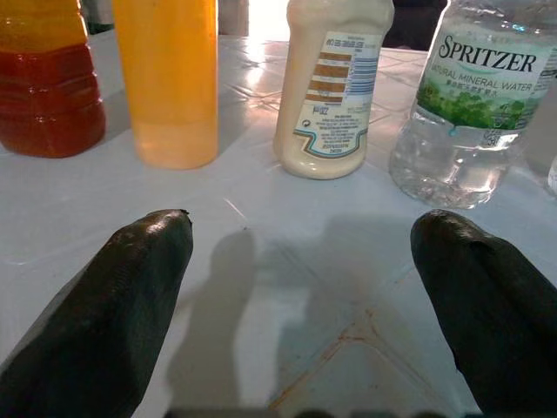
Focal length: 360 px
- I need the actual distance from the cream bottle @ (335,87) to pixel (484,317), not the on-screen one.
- 5.7 in
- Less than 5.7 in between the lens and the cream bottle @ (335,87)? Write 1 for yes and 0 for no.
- 0
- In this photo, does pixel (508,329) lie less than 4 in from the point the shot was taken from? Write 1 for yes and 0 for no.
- 1
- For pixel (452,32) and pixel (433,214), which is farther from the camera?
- pixel (452,32)
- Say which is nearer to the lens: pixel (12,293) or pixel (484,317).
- pixel (484,317)
